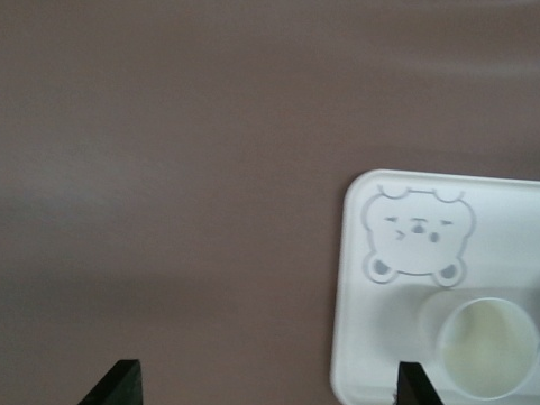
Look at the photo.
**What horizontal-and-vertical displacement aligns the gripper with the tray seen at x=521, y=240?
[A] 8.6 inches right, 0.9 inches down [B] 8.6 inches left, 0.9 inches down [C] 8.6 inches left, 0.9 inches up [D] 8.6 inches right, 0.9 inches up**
[D]

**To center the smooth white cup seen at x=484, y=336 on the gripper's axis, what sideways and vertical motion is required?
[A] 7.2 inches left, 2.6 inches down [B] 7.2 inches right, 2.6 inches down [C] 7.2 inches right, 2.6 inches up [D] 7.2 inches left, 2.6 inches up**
[B]

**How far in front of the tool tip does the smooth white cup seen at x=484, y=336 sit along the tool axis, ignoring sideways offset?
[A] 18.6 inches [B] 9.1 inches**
[B]

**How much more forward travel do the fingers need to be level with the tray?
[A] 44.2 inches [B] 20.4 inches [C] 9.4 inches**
[C]

